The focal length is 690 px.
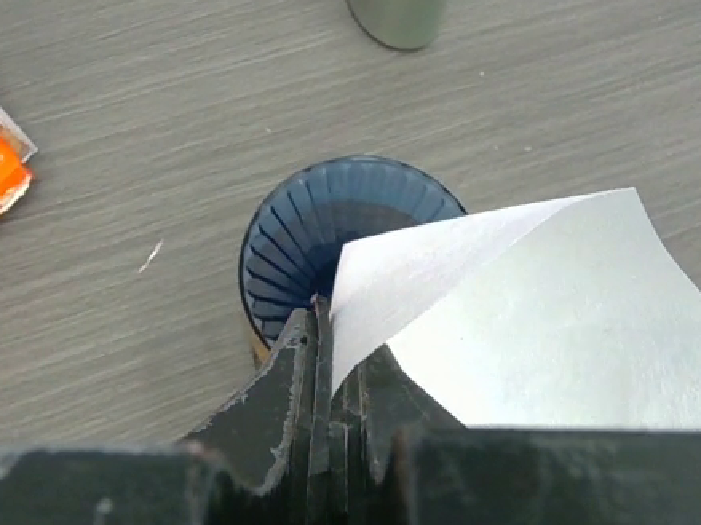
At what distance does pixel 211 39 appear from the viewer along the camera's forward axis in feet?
1.57

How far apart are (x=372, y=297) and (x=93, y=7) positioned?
0.44 metres

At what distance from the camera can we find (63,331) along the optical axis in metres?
0.41

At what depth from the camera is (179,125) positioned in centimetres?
45.8

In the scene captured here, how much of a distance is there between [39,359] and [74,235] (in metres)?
0.08

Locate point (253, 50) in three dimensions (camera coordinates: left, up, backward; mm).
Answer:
(68, 149, -479)

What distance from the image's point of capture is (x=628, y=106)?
0.48 meters

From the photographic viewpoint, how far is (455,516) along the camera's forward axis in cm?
3.2

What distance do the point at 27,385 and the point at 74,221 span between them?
0.10 metres

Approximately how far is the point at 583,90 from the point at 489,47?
0.239ft

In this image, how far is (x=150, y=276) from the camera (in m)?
0.42

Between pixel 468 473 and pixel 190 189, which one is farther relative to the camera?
pixel 190 189

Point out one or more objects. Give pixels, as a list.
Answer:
- white paper filter [535,316]

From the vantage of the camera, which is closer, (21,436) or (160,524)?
(160,524)

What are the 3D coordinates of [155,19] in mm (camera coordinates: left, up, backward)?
(138, 172, -482)

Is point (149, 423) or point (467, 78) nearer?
point (149, 423)

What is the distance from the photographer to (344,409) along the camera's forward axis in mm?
92

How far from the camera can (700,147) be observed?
47.3 cm
